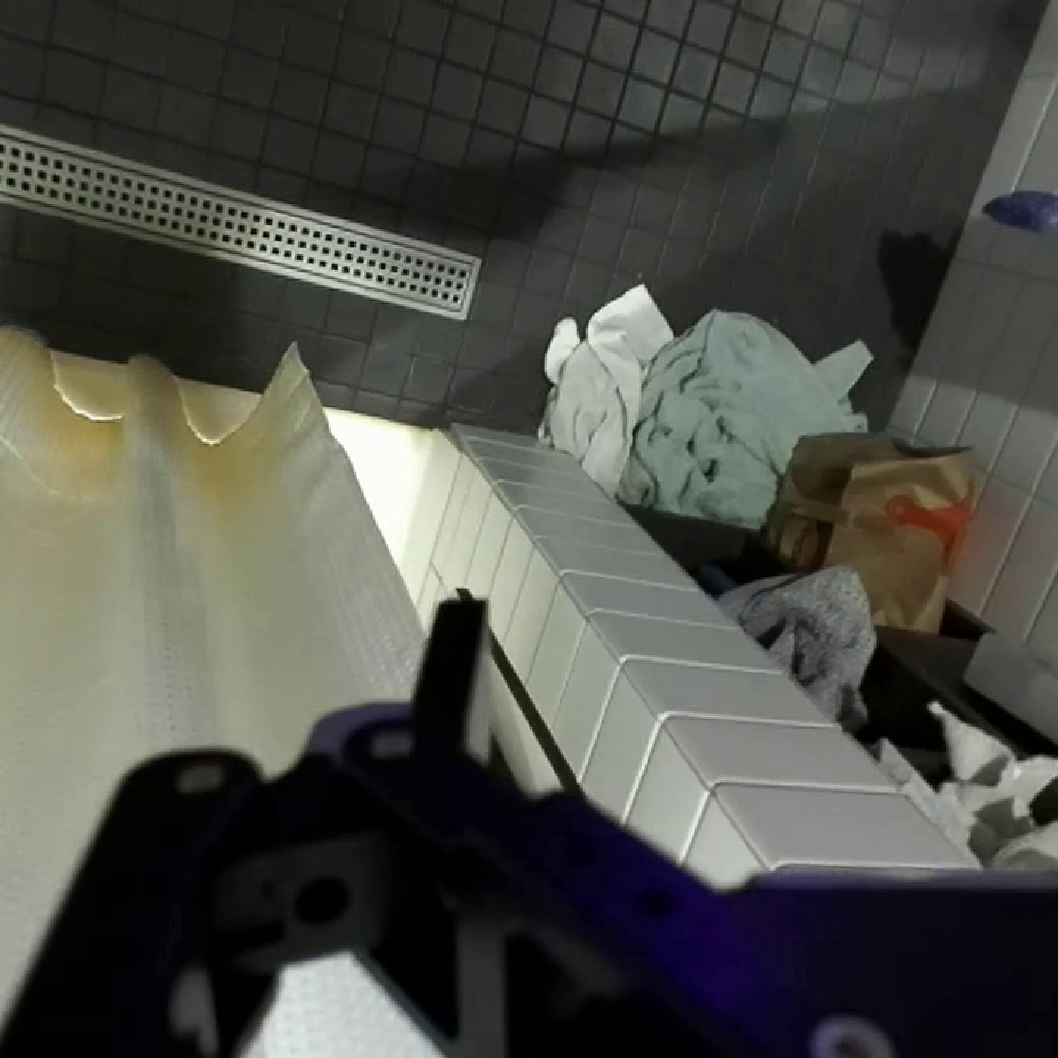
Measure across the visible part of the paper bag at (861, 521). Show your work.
Real size ≈ 22.6 cm
Edge pixels: (776, 498), (954, 547)
Size in the image = sqrt((954 - 776)^2 + (547 - 498)^2) = 185 px
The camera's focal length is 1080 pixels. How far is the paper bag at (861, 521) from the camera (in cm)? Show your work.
Depth = focal length * real size / size in the image = 1080 * 22.6 / 185 = 131.9 cm
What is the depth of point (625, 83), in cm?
122.1
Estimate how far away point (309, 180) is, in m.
1.146
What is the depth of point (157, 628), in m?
0.633
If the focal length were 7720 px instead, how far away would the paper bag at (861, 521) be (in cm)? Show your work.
Depth = focal length * real size / size in the image = 7720 * 22.6 / 185 = 943.1 cm
